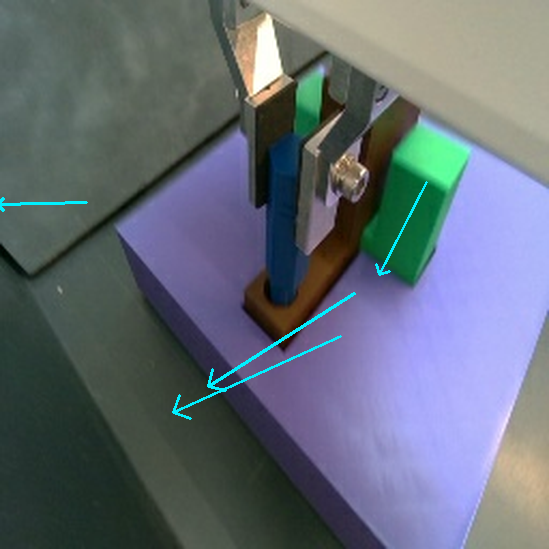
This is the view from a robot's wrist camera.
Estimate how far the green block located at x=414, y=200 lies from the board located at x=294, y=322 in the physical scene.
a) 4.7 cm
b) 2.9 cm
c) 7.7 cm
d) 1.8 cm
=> c) 7.7 cm
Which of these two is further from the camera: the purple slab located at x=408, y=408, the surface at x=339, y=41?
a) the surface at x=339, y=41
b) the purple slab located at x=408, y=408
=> b) the purple slab located at x=408, y=408
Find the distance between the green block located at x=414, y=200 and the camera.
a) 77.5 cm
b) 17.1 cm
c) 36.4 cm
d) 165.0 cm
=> b) 17.1 cm
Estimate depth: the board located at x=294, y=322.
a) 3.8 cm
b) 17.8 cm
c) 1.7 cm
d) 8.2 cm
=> b) 17.8 cm
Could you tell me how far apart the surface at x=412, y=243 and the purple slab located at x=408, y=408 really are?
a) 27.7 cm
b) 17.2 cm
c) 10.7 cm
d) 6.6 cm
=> d) 6.6 cm
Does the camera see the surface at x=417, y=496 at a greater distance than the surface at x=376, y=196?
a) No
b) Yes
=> a) No
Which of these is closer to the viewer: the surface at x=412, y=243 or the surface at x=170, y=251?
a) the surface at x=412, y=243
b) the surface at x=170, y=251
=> a) the surface at x=412, y=243
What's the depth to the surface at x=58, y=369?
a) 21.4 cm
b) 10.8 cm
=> a) 21.4 cm
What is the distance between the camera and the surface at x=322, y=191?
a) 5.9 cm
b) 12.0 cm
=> b) 12.0 cm
